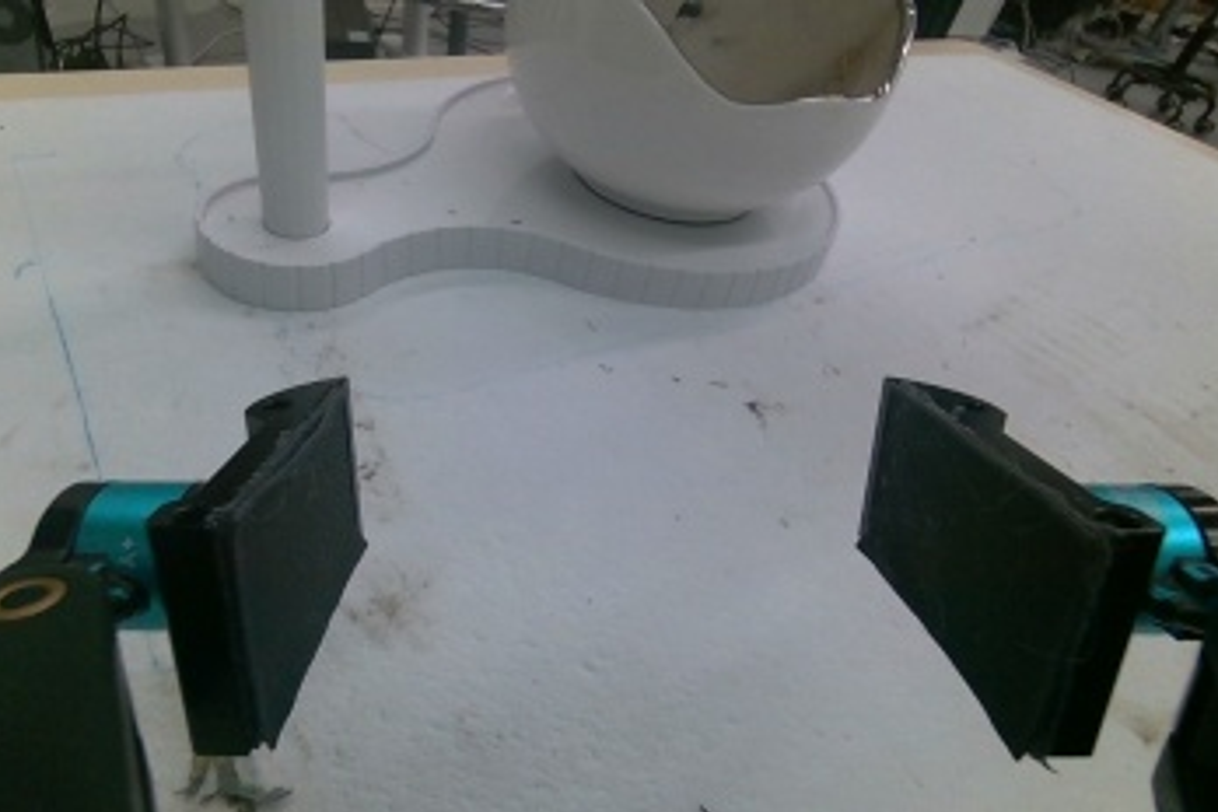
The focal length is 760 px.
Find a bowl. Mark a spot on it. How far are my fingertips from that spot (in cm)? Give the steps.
Where the fingertips would meet: at (611, 470), depth ≈ 11.4 cm
Bowl: at (701, 103), depth ≈ 22.0 cm
Forward = object depth − fingertip depth = 22.0 − 11.4 = 10.6 cm
Right of the fingertips ≈ 3.5 cm
Down from the fingertips ≈ -9.9 cm
Distance = √(forward² + right² + down²) = √(10.6² + 3.5² + (-9.9)²) = 14.9 cm
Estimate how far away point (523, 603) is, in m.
0.170
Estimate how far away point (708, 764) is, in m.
0.150
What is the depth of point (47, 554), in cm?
7.5
